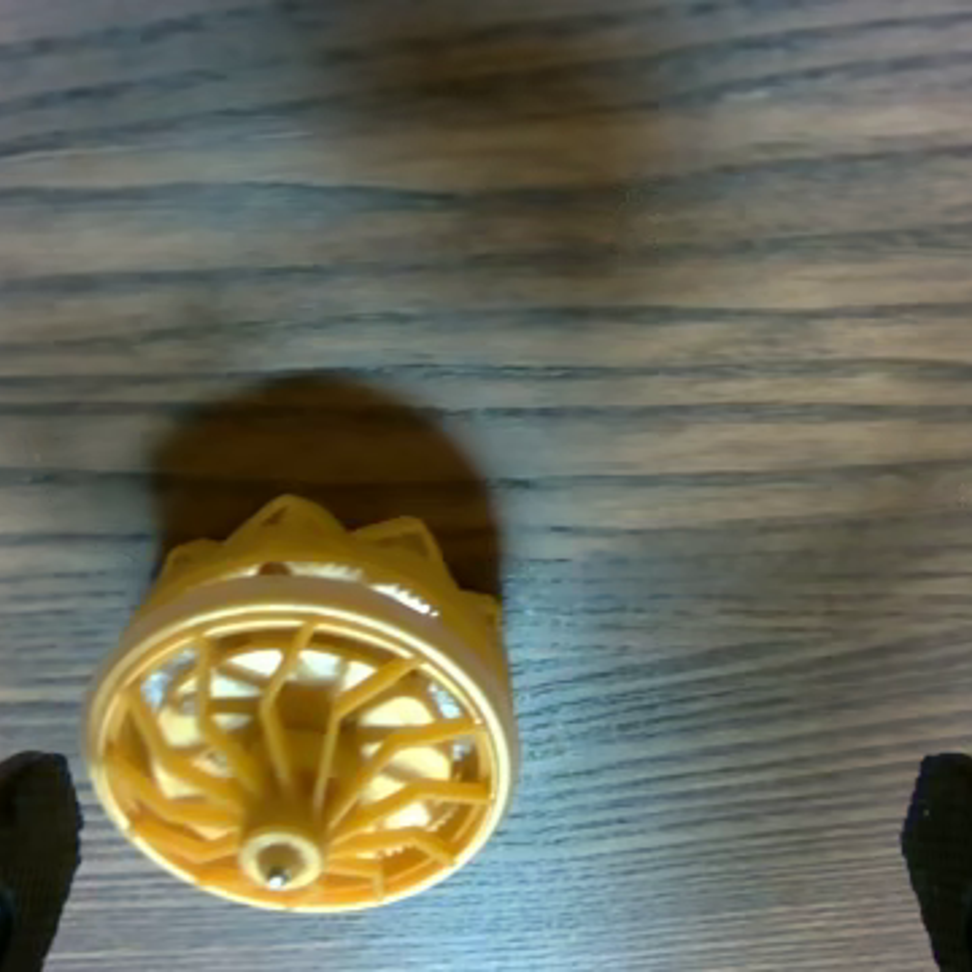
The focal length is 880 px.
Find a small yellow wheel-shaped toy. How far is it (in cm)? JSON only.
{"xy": [303, 724], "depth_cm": 9.9}
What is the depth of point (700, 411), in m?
0.110
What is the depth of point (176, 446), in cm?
11.0
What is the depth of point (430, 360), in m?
0.106
